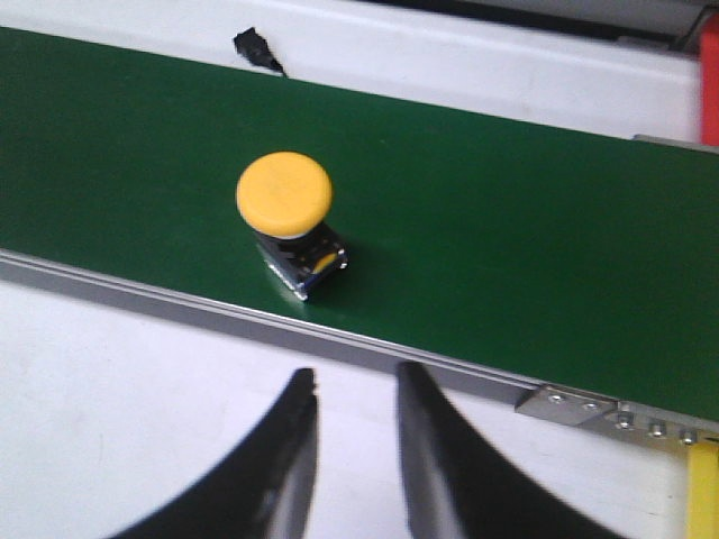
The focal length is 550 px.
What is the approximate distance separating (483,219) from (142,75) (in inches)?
8.86

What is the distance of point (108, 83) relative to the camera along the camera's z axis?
0.343 m

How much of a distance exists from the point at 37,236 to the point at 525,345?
261mm

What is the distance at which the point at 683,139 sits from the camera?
0.392 meters

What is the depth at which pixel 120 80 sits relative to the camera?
1.126ft

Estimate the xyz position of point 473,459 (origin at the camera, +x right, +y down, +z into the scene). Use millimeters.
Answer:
(19, 34, 92)

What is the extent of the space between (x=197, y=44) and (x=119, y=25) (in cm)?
7.1

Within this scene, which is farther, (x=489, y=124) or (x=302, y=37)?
(x=302, y=37)

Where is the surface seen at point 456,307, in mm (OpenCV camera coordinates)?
(50, 25, 276)

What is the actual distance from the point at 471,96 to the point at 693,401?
0.839ft

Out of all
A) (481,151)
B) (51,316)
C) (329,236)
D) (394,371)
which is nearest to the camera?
(329,236)

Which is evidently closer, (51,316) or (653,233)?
(653,233)

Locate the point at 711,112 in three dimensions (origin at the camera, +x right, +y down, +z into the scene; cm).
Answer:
(23.3, -9.4, 36.6)

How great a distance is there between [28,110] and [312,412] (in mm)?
309

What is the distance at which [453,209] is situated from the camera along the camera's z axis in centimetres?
29.9

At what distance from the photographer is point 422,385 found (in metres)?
0.114

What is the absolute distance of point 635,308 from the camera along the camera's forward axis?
10.75 inches

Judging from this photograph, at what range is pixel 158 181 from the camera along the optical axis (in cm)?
31.3

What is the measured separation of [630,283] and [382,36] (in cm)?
27.8

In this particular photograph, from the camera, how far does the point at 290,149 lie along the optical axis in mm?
318

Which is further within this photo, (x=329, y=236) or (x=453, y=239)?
(x=453, y=239)

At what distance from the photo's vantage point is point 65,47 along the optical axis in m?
0.356

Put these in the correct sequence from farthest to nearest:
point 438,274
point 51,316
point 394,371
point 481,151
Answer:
point 51,316, point 394,371, point 481,151, point 438,274
